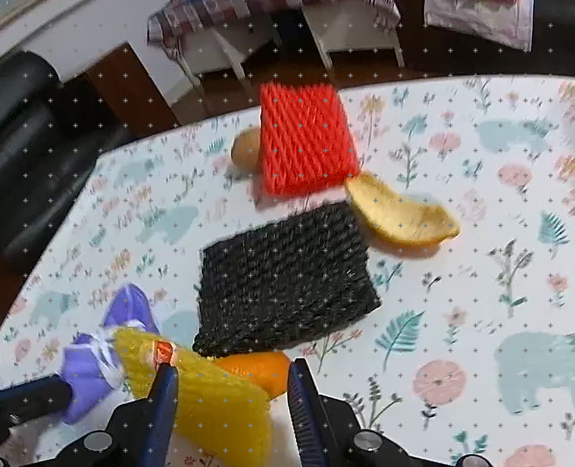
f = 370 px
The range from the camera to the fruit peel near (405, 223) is 19.6 cm.
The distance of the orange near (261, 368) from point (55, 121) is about 146.5 cm.
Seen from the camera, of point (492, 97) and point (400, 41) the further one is point (400, 41).
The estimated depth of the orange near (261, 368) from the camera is 15.6 cm.
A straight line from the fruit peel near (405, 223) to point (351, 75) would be 145.7 cm long.
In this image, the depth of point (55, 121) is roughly 120.5 cm.
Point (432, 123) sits 26.1 cm from the camera.
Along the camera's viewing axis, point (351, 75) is 147.1 cm out.
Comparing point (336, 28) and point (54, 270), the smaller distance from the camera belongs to point (54, 270).
